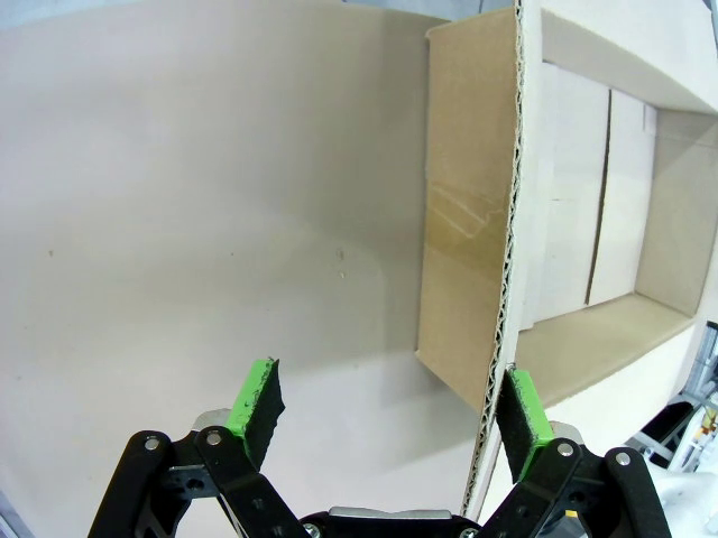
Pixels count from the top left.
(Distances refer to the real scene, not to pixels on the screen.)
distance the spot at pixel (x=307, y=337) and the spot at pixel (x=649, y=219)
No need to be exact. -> Roughly 40 centimeters
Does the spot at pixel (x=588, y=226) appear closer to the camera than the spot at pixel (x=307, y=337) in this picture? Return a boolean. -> False
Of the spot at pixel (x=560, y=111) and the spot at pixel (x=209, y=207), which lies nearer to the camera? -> The spot at pixel (x=209, y=207)
